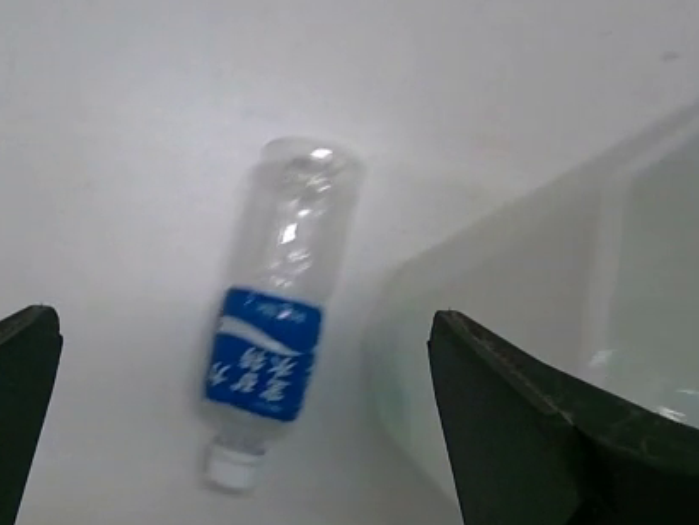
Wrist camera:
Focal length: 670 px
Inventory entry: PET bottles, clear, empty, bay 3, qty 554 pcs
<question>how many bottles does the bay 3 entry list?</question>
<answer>The entry lists 554 pcs.</answer>
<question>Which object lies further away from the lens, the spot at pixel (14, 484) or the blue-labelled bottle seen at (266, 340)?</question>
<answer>The blue-labelled bottle seen at (266, 340)</answer>
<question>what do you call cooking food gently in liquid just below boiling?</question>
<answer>Simmering</answer>
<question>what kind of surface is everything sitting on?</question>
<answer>It's a plain, smooth, whitish surface.</answer>
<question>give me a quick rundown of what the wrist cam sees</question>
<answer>A clear plastic bottle with a blue label and a white cap is lying on a pale surface. To its right is part of a large, translucent whitish object, possibly a bin or tub. Two dark gripper fingers poke in from the lower left and lower right.</answer>
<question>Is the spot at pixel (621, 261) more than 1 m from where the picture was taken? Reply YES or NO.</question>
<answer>NO</answer>
